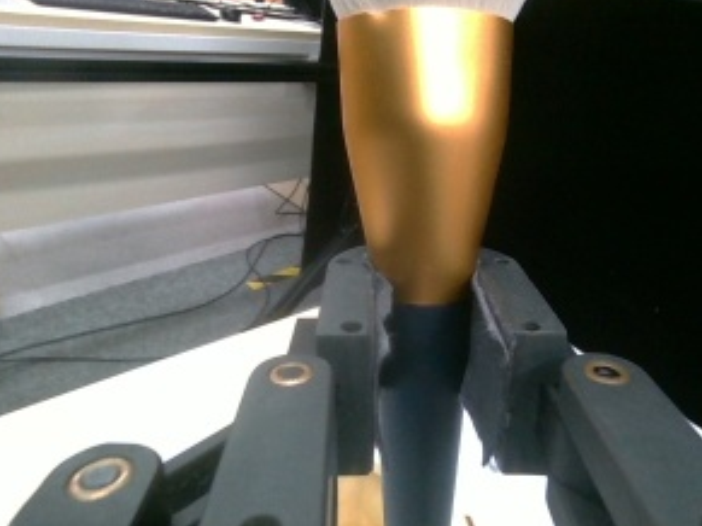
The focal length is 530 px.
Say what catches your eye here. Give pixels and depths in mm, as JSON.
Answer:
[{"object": "brush", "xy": [425, 186], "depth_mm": 84}]

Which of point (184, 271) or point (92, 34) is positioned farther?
point (184, 271)

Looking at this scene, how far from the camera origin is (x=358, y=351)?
7.6 cm

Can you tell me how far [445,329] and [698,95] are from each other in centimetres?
80.4

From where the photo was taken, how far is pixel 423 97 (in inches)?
3.09

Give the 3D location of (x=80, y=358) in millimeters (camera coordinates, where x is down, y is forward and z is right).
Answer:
(240, 1338, -677)

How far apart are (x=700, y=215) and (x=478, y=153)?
81.8cm

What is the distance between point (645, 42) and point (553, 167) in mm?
227

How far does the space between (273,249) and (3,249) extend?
2.747 ft

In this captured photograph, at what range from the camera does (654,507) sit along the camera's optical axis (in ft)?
0.158

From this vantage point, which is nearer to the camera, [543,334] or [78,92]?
[543,334]

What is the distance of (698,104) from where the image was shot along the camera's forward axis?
0.705 m

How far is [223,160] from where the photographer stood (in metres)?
1.593

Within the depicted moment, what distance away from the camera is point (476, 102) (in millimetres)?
80

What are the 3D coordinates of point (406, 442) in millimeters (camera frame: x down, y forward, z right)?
(35, 101, 11)

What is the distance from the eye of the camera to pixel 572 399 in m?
0.066

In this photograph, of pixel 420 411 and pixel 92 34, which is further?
pixel 92 34

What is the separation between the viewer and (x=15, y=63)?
0.777 meters
